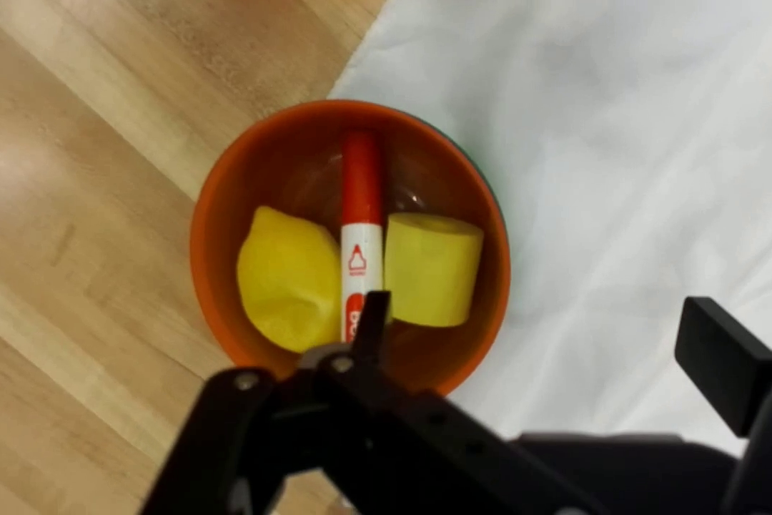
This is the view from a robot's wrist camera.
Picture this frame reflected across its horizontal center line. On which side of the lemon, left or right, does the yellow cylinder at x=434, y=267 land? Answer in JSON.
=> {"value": "right"}
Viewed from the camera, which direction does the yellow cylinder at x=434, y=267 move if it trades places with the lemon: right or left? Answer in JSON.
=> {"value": "left"}
